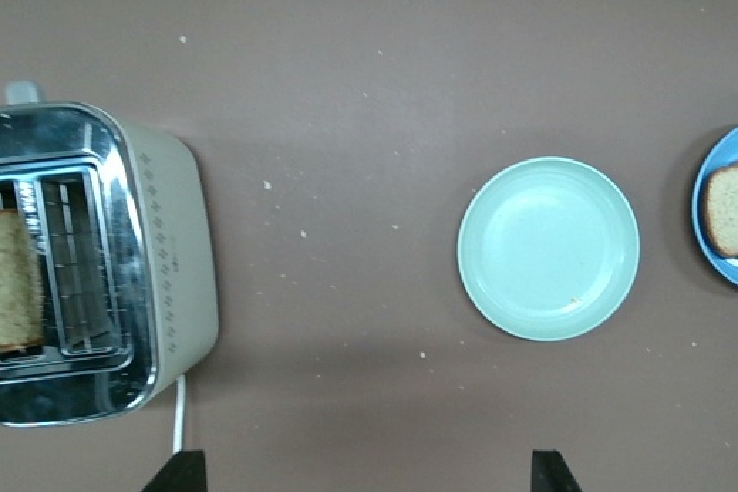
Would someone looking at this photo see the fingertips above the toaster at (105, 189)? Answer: No.
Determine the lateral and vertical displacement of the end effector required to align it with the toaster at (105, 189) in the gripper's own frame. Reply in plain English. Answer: Approximately 21.7 centimetres left and 8.8 centimetres up.
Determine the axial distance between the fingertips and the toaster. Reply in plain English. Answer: About 25.9 centimetres.
